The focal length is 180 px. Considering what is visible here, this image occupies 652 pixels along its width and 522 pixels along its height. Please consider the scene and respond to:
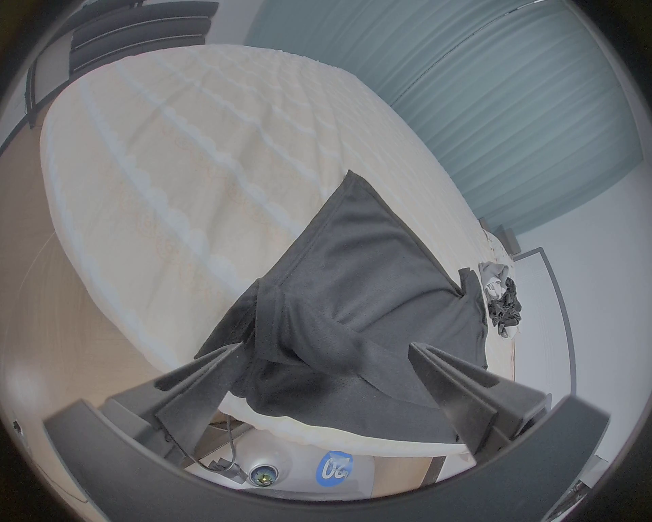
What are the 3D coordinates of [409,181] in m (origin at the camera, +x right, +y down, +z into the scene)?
(0.217, -0.205, 0.406)

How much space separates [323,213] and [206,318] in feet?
0.50

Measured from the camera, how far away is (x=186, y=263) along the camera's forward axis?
4.24 inches

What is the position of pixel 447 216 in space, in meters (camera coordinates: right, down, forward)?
(0.418, -0.151, 0.518)

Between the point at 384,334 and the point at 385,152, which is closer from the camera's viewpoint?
the point at 384,334

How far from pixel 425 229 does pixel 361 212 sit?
0.673 feet

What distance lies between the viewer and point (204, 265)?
115mm

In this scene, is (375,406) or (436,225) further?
(436,225)

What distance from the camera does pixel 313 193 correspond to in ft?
0.66

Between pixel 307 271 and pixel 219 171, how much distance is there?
0.13 m

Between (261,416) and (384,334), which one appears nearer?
(261,416)

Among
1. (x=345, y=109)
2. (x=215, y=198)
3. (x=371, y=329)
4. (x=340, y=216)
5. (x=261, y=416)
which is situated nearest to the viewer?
(x=261, y=416)

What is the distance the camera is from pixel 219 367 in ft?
0.21

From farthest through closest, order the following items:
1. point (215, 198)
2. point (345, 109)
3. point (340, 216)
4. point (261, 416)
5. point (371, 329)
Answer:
point (345, 109), point (340, 216), point (371, 329), point (215, 198), point (261, 416)

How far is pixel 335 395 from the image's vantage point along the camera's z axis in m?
0.13

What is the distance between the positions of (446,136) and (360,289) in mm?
1626

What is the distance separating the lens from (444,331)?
9.71 inches

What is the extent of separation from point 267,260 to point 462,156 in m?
1.74

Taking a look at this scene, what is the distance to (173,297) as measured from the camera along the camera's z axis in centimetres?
9.7

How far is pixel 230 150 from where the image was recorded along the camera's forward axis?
0.16 metres

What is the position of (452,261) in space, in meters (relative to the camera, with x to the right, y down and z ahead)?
(0.328, 0.002, 0.395)

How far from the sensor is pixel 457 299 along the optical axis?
12.85 inches
